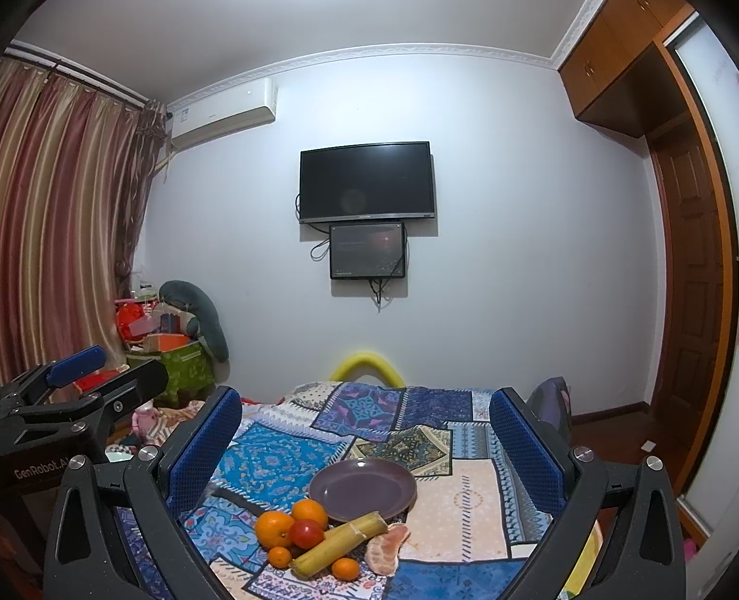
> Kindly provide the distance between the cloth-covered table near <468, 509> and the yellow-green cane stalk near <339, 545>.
0.23 m.
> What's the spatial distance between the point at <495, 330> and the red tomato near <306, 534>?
1.45 m.
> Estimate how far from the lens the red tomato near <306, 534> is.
0.30 m.
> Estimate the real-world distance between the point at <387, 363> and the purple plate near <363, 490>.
1.15 m.
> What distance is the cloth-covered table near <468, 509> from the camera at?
0.39 m.
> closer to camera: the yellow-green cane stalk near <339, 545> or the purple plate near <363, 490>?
The yellow-green cane stalk.
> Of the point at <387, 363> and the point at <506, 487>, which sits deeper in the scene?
The point at <387, 363>.
